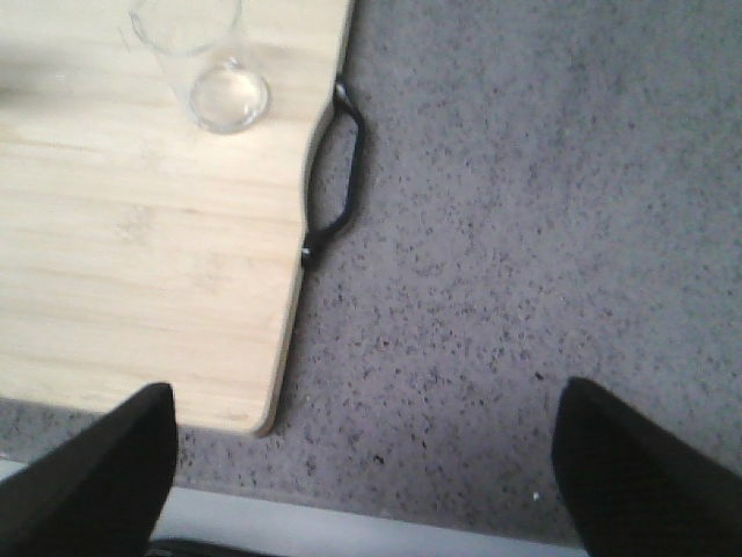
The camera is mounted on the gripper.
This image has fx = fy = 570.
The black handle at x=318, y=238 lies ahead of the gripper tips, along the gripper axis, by 17cm.
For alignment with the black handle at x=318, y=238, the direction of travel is left.
